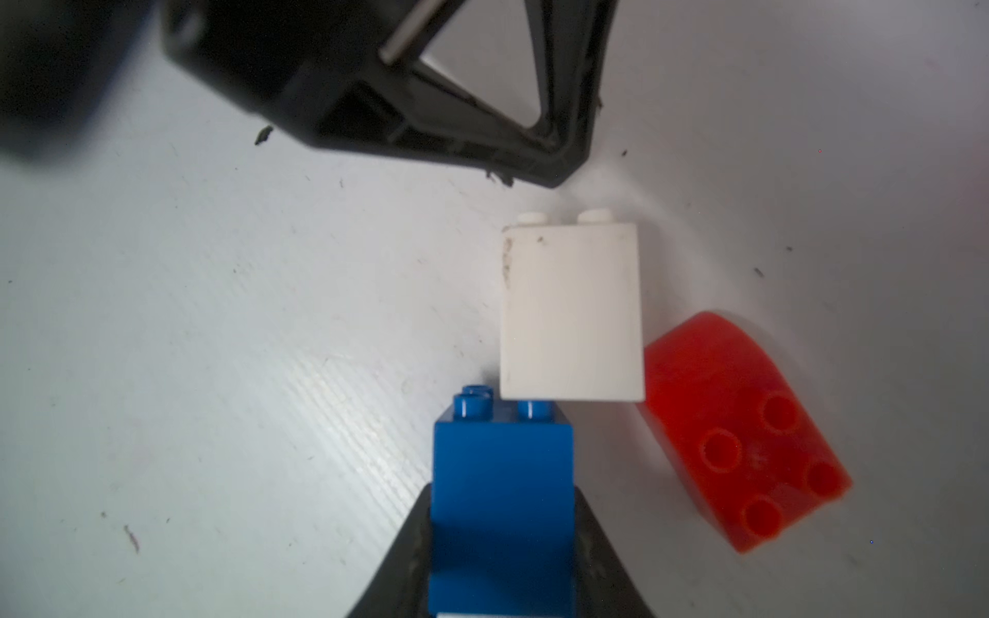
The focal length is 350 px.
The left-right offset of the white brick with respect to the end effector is 1.8 cm right.
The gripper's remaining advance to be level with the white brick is 1.5 cm.
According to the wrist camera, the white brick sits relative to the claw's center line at 4.9 cm up.
